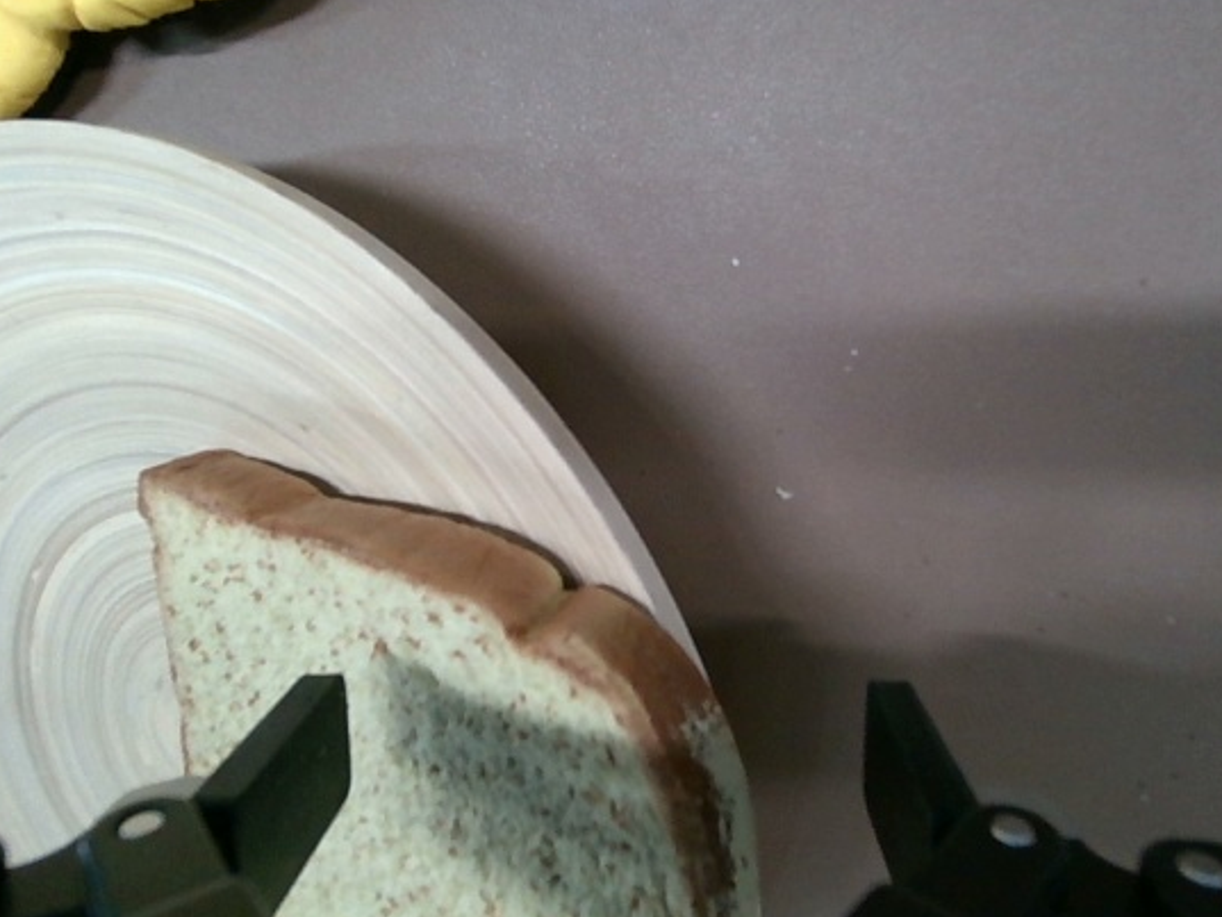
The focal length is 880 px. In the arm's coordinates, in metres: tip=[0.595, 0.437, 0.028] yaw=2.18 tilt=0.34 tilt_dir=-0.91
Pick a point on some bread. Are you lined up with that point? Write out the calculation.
Bread: pixel (463, 715)
Where the gripper would land: (614, 699)
Error right in the image: about -0.013 m
Error up in the image: about 0.010 m
Image right, in the arm's axes = (cos(yaw), sin(yaw)) = (cos(2.18), sin(2.18)) = (-0.572, 0.820)
Image up, in the arm's axes = (-sin(yaw), cos(yaw)) = (-0.820, -0.572)
Move = error right * image right + error up * image up = -0.013 * (-0.572, 0.820) + 0.010 * (-0.820, -0.572) = (-0.001, -0.016) m
New position = tip + move = (0.595, 0.437) + (-0.001, -0.016) = (0.594, 0.421) m
Length of the move = sqrt((-0.001)^2 + (-0.016)^2) = 0.016 m
Lined up (within 0.02 m)? 0.016 < 0.02, so yes
